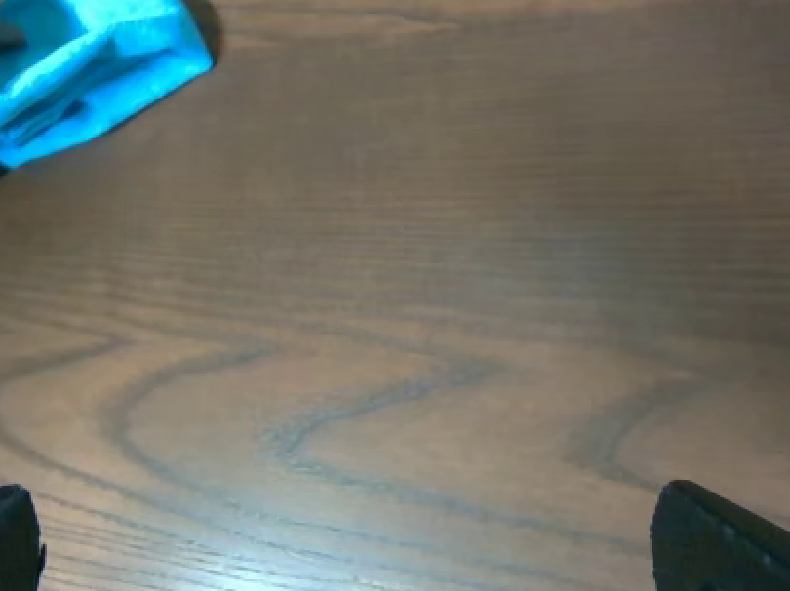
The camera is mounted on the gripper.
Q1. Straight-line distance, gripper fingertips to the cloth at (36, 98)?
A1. 33.5 centimeters

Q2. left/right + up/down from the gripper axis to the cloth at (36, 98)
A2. left: 16.7 centimeters and up: 2.8 centimeters

